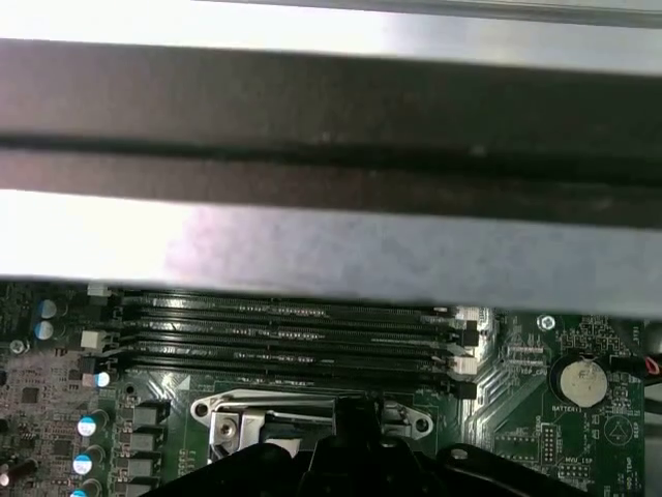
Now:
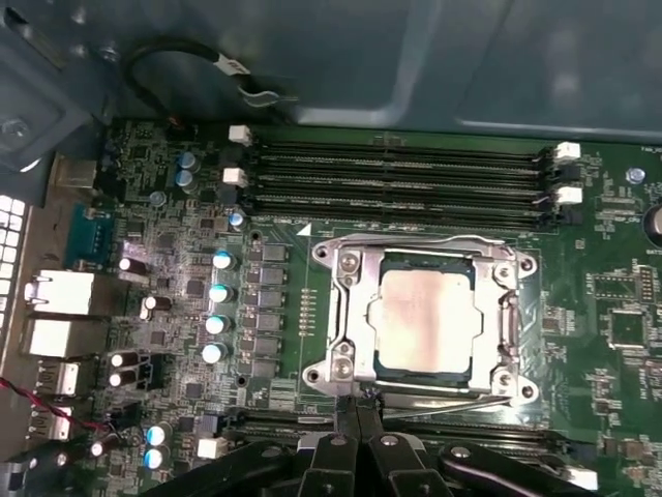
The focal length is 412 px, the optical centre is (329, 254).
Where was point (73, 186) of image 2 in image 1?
out of view
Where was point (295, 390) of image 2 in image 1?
out of view
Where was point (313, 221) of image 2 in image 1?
[193, 373]
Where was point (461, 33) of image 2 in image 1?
hidden
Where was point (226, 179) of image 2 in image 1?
[83, 344]
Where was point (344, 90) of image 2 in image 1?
hidden
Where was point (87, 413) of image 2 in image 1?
out of view
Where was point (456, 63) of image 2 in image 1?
hidden
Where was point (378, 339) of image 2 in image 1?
out of view
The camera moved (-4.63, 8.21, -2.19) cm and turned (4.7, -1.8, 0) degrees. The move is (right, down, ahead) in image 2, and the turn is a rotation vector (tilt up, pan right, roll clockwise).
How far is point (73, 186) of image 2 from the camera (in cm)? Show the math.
Match in image 1: out of view, so can't triangulate
Depth ≈ 17.6 cm
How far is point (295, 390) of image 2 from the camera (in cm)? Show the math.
Match in image 1: out of view, so can't triangulate
Depth ≈ 18.3 cm
